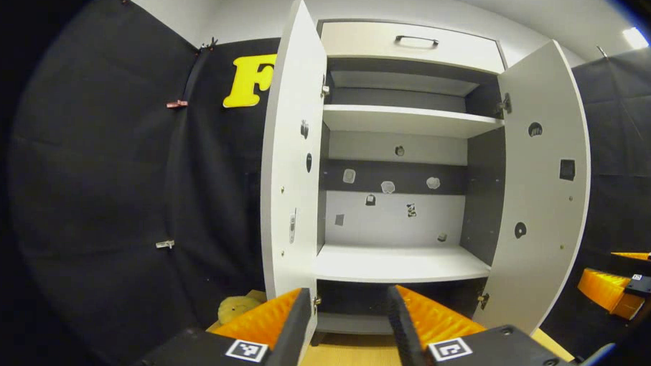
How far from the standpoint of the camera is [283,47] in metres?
0.261

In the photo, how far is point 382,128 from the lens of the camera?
0.677 meters

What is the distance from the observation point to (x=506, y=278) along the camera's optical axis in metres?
0.369

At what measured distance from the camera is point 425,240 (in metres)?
0.757

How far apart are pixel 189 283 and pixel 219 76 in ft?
3.829

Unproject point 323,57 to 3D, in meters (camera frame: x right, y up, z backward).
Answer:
(-0.011, 0.331, -0.463)

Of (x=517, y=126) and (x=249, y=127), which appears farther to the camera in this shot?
(x=249, y=127)

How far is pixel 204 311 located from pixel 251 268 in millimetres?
477

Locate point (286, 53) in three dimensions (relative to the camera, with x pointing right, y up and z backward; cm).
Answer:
(-5.7, 19.8, -26.3)

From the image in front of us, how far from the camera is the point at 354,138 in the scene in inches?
30.90

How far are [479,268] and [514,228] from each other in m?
0.193

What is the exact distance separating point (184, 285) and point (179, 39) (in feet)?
4.565

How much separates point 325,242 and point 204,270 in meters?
0.660

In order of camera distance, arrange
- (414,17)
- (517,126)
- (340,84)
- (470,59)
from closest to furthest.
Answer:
(517,126), (470,59), (340,84), (414,17)

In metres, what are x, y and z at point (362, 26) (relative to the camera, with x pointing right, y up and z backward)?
(0.090, 0.487, -0.484)

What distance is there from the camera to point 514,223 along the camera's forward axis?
1.251ft

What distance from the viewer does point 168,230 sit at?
2.832ft

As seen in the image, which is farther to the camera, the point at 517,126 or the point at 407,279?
the point at 407,279

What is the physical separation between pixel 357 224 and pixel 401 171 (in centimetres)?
26.0

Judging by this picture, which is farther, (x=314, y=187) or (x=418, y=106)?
(x=418, y=106)

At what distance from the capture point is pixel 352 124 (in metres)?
0.656

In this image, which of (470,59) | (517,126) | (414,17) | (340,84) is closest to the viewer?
(517,126)

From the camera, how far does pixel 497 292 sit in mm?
388
